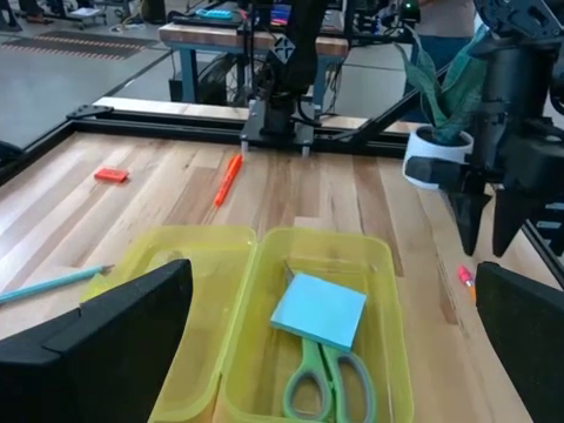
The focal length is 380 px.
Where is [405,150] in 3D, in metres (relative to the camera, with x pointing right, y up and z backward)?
(0.222, 0.108, -0.666)

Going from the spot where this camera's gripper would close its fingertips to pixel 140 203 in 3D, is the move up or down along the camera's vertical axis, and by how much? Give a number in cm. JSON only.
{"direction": "up", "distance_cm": 3.0}

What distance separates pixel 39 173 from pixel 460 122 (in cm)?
61.9

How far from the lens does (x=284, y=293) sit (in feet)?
1.232

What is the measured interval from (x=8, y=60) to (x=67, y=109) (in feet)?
5.375

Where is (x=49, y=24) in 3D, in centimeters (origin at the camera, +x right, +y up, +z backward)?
(-318.8, 258.4, -543.6)

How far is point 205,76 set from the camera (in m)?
1.922

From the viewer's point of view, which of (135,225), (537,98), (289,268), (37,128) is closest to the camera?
(537,98)

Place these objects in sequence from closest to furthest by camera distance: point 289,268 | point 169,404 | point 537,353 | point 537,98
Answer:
point 537,353 → point 169,404 → point 537,98 → point 289,268

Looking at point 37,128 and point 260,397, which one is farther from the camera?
point 37,128

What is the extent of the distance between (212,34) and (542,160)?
61.68 inches

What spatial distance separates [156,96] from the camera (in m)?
3.312

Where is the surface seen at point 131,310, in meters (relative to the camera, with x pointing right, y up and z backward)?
(-0.030, -0.020, -0.076)

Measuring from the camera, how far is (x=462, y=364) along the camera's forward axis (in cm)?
32.9

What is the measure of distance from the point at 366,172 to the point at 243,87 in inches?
93.28

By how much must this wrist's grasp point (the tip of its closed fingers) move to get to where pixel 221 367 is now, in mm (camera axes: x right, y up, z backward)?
(-67, -109, -208)

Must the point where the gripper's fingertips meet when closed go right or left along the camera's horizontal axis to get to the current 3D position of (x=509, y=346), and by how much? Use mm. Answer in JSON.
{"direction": "right", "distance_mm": 38}

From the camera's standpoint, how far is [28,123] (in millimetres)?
2773

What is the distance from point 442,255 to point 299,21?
16.02 inches

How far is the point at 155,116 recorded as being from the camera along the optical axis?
2.440 ft

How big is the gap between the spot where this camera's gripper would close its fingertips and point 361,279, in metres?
0.320

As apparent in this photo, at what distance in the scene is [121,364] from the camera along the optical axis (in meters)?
0.074

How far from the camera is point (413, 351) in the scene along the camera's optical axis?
1.119 feet

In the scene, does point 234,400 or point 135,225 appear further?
point 135,225

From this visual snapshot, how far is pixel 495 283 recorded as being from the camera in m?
0.094

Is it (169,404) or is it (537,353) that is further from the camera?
(169,404)

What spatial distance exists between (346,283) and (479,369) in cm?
14.9
